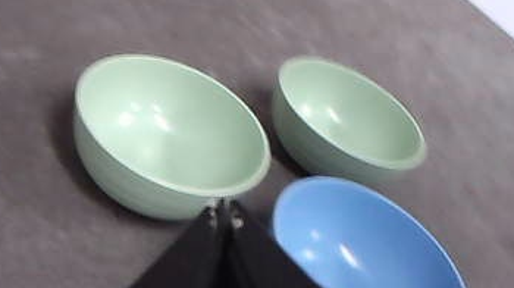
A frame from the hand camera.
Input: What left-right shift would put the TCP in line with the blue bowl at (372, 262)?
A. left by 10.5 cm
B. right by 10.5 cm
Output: B.
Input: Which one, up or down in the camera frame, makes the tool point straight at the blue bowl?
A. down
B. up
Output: A.
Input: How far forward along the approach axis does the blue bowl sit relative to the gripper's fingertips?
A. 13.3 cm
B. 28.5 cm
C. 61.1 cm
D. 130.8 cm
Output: B.
